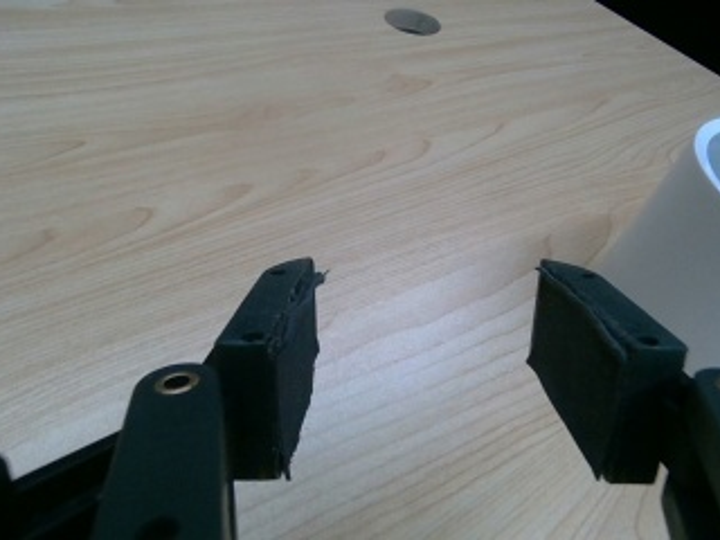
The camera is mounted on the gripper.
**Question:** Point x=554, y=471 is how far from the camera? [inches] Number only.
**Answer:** 7.2

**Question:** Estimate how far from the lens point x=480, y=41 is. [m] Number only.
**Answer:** 0.415

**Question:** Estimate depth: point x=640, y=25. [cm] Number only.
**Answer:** 53.9

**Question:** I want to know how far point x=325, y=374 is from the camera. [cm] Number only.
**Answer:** 19.5

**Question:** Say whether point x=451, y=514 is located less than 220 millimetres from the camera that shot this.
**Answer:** Yes.

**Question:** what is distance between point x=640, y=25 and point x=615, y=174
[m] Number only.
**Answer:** 0.346

